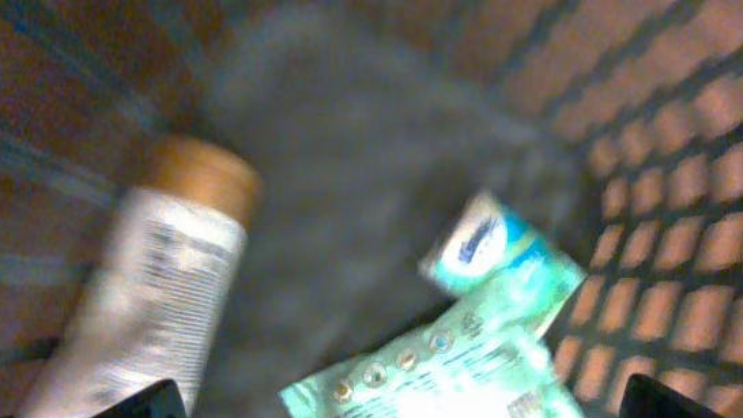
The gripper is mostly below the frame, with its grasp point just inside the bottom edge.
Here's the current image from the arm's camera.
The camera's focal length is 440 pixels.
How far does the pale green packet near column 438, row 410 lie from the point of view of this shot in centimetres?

23.6 centimeters

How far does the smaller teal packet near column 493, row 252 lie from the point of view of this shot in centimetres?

26.0 centimeters

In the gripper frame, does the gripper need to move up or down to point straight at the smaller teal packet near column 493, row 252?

Down

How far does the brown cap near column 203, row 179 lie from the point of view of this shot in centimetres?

22.1 centimeters

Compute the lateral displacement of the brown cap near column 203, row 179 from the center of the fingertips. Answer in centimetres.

Left 10.0 centimeters

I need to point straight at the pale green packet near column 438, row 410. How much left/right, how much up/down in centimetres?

Right 1.9 centimeters / down 11.1 centimeters

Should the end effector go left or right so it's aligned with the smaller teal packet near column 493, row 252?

Right

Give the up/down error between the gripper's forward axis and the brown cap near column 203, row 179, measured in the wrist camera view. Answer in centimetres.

Up 0.5 centimeters

